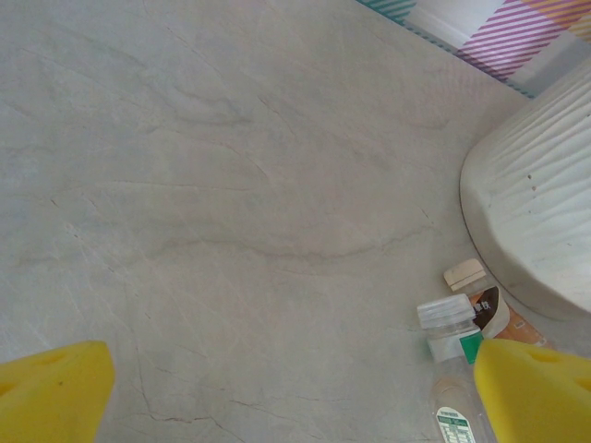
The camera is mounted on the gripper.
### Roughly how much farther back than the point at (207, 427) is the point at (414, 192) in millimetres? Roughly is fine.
134 millimetres

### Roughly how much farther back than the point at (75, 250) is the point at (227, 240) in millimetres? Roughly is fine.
39 millimetres

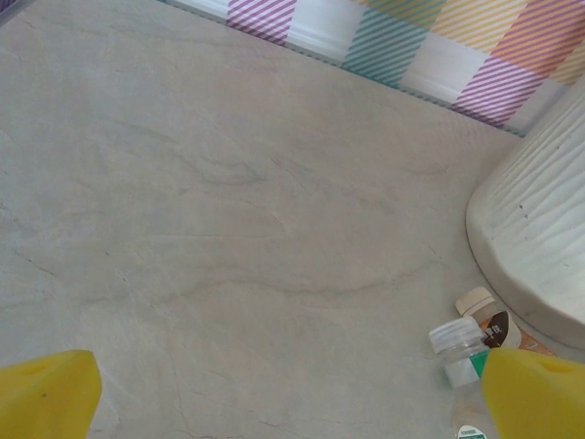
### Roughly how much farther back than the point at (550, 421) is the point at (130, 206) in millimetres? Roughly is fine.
264 millimetres

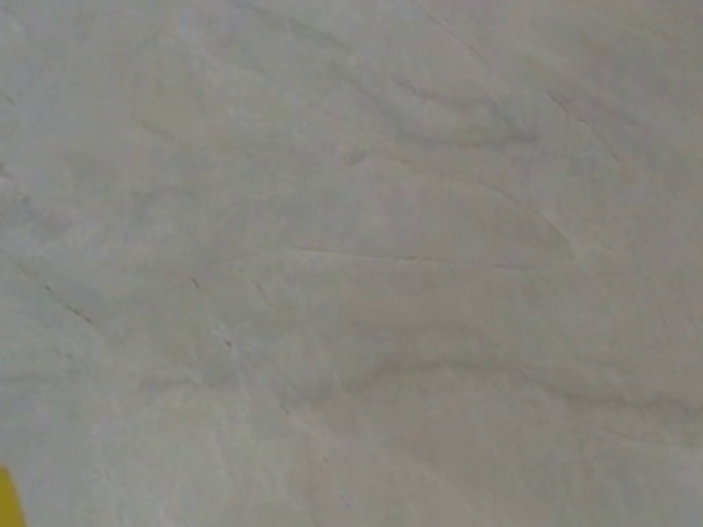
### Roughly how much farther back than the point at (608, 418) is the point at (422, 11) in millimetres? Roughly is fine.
85 millimetres

